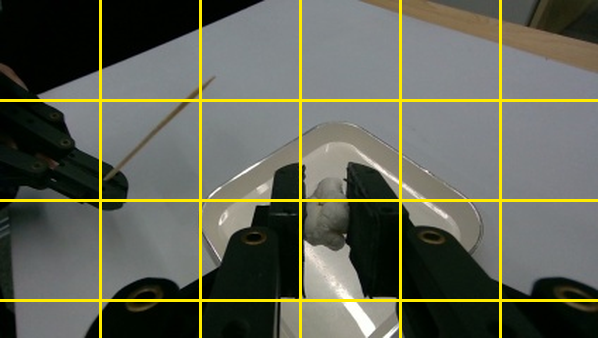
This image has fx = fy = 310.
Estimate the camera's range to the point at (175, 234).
It's about 9.3 in away.

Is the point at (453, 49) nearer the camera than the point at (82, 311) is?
No.

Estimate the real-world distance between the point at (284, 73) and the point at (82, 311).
Close to 11.5 in.

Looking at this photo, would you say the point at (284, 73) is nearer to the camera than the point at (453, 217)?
No.

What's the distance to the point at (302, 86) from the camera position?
Looks like 13.5 in.

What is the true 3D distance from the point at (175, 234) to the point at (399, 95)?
Estimated: 9.6 in.

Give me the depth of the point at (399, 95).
Depth: 12.2 in.

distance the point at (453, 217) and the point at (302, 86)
About 8.3 in.

